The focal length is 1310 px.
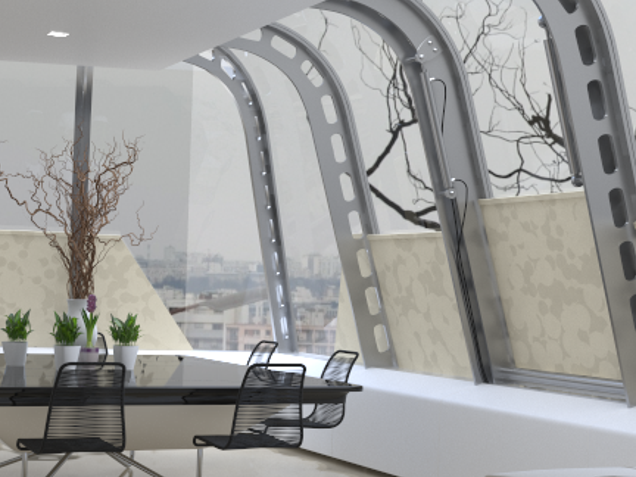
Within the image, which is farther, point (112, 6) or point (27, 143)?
point (27, 143)

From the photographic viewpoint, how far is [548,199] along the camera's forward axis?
7723mm

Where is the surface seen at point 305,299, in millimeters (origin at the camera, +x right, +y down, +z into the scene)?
(-110, 533, 11323)

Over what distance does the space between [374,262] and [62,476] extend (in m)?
2.83

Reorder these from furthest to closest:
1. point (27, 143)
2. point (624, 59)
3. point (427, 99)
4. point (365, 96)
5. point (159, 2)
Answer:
point (27, 143) → point (365, 96) → point (427, 99) → point (159, 2) → point (624, 59)

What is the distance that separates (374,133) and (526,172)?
1807 millimetres

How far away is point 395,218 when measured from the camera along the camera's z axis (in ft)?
31.4

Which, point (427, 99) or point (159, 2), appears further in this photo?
point (427, 99)

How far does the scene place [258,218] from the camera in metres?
11.2

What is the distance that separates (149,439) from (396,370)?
2.56 m

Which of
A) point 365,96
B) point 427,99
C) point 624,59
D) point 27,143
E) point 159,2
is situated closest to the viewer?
point 624,59

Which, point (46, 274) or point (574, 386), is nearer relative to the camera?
point (574, 386)

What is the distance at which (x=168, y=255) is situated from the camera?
1139 cm

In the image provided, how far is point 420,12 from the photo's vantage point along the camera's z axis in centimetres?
825

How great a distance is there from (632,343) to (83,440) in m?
3.02

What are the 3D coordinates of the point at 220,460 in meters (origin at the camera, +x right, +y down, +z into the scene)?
(-0.74, 1.67, 9.78)

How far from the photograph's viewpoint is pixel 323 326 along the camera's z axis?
11.1m

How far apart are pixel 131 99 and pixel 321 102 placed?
178cm

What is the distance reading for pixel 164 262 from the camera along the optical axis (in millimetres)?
11396

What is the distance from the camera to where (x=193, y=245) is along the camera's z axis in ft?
37.4

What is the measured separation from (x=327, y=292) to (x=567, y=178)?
11.9ft

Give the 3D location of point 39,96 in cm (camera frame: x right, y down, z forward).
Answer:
(-231, -117, 1082)

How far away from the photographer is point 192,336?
1162cm
